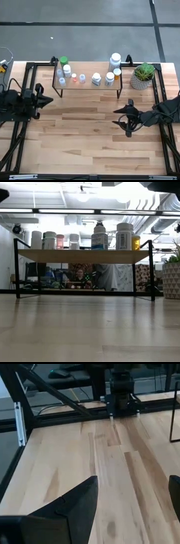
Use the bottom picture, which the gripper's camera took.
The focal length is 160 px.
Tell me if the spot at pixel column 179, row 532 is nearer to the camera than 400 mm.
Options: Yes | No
Yes
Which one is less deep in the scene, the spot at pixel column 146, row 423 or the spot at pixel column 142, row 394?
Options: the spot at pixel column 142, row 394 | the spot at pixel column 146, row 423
the spot at pixel column 146, row 423
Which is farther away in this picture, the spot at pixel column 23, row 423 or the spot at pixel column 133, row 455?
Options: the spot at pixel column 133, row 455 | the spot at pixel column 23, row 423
the spot at pixel column 23, row 423
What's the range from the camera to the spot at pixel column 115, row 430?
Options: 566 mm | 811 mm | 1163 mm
566 mm
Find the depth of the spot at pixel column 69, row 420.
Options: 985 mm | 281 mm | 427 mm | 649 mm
649 mm
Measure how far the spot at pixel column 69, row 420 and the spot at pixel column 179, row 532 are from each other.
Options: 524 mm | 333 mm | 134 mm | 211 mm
524 mm
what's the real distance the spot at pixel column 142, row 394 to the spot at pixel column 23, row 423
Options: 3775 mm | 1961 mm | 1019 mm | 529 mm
529 mm
